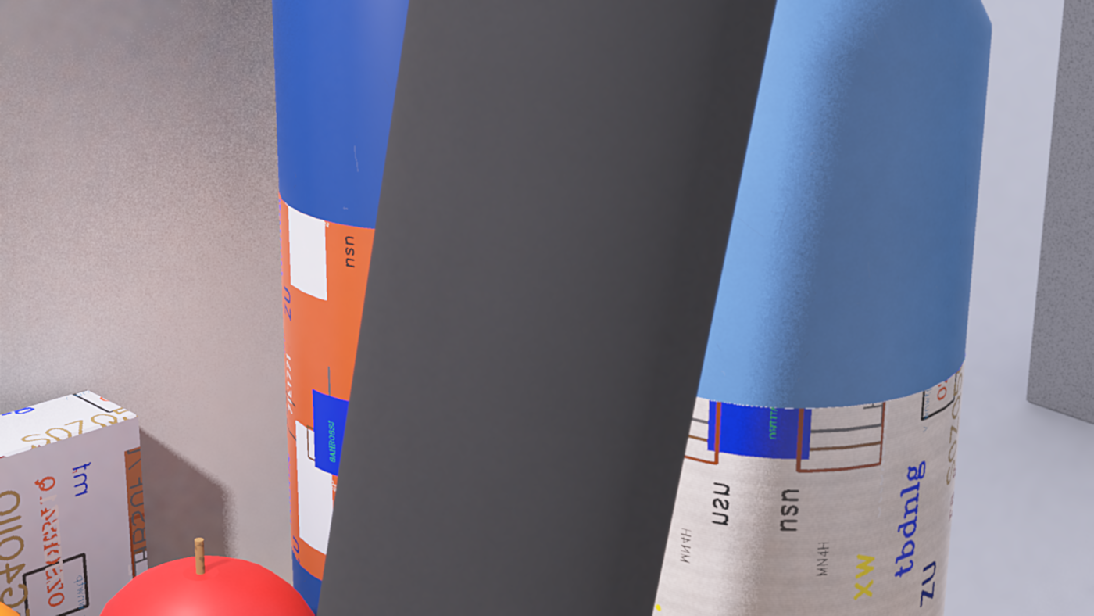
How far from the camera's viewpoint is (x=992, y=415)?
8.256 feet

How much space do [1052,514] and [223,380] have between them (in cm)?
173.4

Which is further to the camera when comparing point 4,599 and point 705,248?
point 4,599

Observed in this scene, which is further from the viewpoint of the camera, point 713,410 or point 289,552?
point 289,552

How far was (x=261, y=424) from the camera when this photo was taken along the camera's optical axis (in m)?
0.670

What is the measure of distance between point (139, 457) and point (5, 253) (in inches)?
2.89

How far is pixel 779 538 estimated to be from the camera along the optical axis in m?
0.455

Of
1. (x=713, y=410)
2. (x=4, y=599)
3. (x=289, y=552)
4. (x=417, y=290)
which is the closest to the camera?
(x=417, y=290)

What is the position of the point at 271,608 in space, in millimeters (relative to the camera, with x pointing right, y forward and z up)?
(-76, 561, -83)

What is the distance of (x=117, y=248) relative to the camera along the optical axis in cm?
62.7

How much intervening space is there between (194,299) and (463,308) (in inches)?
13.88

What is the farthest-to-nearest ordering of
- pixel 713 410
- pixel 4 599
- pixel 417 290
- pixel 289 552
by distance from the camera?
pixel 289 552 → pixel 4 599 → pixel 713 410 → pixel 417 290

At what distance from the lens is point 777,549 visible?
1.497 feet

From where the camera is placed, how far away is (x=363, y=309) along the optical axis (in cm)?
32.7

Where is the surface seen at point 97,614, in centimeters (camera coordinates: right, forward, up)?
(-13.8, 62.3, -9.4)

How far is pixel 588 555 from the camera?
0.319 m

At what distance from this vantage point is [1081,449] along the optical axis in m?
2.418

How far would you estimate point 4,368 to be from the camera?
0.621m

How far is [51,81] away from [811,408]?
0.272 m

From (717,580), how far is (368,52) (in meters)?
0.180

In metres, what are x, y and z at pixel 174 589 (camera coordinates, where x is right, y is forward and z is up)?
(-0.103, 0.560, -0.077)

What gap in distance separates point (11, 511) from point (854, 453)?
0.266 meters
